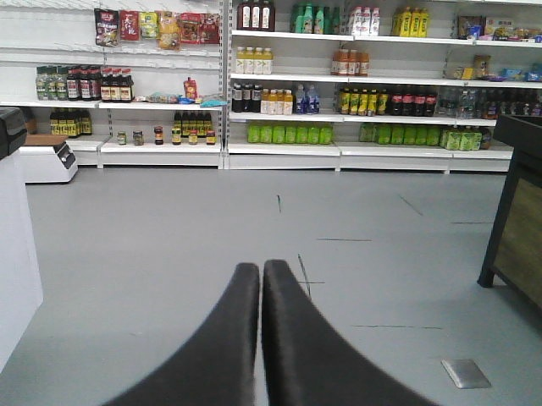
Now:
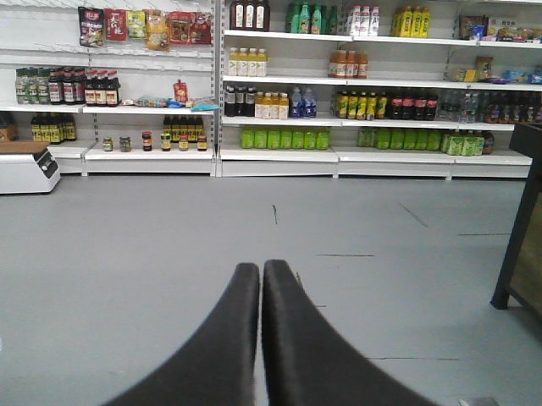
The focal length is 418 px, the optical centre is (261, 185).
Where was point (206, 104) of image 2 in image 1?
[214, 100]
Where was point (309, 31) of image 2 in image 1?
[312, 31]
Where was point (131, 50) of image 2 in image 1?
[144, 49]
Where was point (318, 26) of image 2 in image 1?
[321, 26]
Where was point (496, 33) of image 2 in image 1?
[493, 33]
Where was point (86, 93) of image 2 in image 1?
[102, 90]
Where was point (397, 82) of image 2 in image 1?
[397, 80]
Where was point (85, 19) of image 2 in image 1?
[101, 20]
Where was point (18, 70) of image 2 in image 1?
[38, 68]
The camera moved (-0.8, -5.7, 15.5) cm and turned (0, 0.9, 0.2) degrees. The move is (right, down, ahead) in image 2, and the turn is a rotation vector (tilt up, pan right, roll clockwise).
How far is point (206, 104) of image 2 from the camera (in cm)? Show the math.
Same point in image 1: (214, 100)
Lens distortion: small
With the camera's turn undone = (214, 100) rotated by (0, -0.9, -0.2) degrees = (207, 100)
Disparity in y = 100 - 104 = -4 px, too small to triangulate
Depth ~ 301.2 cm
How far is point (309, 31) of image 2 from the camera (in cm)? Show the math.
Same point in image 1: (312, 31)
Lens distortion: small
With the camera's turn undone = (312, 31) rotated by (0, -0.9, -0.2) degrees = (305, 31)
Disparity in x = 305 - 309 = -4 px, too small to triangulate
Depth ~ 287.5 cm
